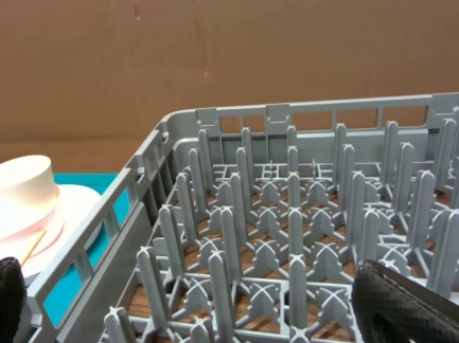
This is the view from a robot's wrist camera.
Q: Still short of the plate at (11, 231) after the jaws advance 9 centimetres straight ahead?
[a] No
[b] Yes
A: b
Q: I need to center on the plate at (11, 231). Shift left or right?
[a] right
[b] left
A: b
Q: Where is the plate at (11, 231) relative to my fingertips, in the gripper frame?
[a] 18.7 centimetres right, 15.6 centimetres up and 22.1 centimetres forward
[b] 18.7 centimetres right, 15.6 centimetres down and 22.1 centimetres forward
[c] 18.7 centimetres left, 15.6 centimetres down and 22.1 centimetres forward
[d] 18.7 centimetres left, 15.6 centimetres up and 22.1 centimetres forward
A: c
